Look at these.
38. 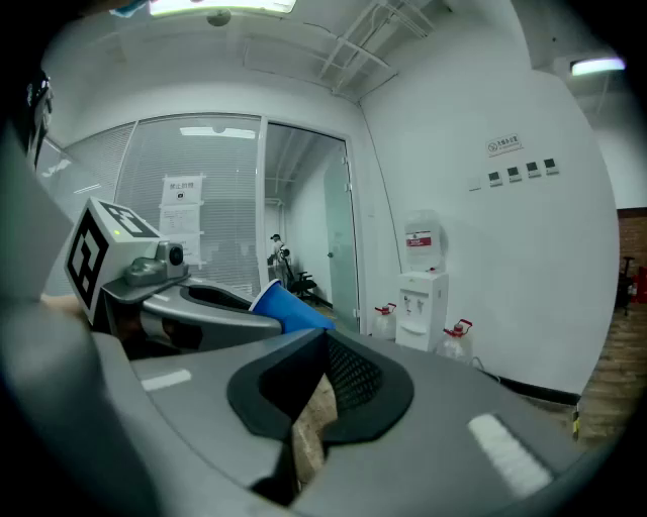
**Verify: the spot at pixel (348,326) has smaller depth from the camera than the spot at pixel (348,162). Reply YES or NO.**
NO

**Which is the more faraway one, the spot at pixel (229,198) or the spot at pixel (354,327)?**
the spot at pixel (354,327)

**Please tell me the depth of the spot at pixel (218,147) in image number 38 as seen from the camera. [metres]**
around 0.94 m

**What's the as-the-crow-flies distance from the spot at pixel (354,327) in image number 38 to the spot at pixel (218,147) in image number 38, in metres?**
around 2.20 m

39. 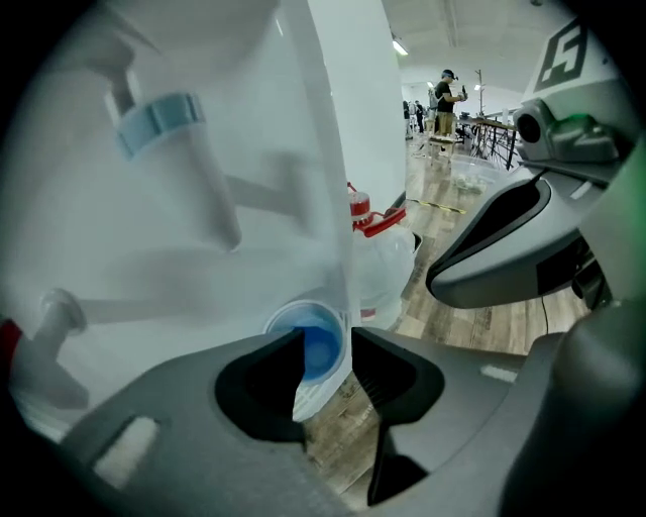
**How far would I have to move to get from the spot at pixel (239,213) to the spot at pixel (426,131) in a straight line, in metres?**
around 3.38 m

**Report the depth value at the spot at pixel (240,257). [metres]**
around 0.09 m

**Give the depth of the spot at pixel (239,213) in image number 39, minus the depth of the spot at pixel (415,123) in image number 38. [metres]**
-0.91 m

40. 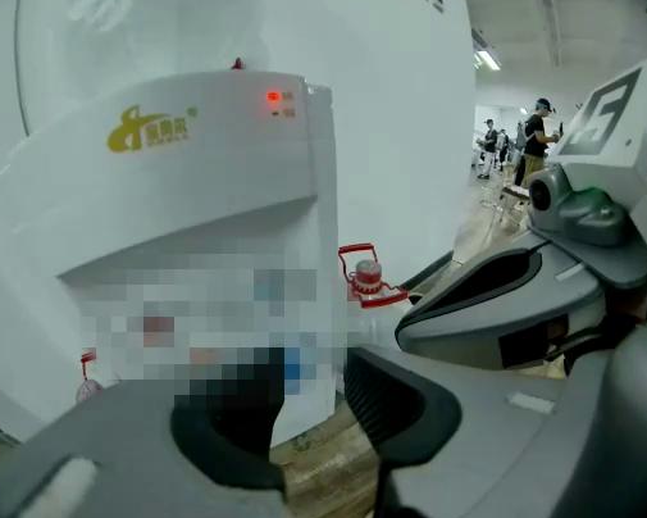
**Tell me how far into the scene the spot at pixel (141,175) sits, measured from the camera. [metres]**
around 0.09 m

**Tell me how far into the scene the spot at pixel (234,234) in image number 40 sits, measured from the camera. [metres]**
around 0.17 m

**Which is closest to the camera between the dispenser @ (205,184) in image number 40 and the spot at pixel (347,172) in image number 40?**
the dispenser @ (205,184) in image number 40

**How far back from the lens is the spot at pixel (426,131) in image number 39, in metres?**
around 1.94 m

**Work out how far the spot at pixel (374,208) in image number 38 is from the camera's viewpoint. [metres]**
around 1.58 m

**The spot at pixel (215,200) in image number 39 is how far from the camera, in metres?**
around 0.07 m

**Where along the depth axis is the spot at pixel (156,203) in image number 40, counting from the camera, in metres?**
around 0.10 m

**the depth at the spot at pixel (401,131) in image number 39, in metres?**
around 0.79 m

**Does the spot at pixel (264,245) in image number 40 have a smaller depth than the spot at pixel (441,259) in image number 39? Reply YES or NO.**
NO

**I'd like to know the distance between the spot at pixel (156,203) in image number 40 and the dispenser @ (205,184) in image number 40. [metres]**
around 0.04 m

